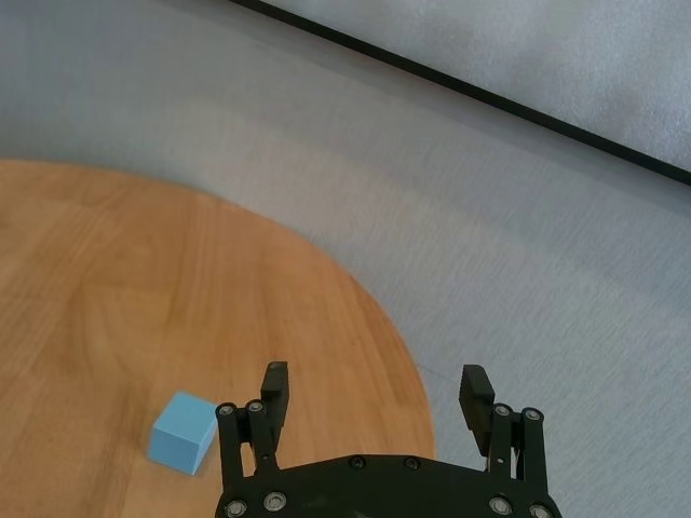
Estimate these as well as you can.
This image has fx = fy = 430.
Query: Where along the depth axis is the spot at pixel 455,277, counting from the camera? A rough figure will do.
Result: Its depth is about 55 cm.
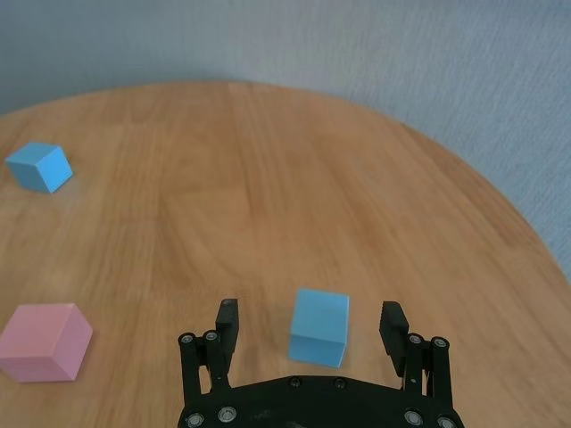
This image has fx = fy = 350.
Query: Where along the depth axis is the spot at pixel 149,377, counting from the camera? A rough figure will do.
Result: Its depth is about 19 cm.
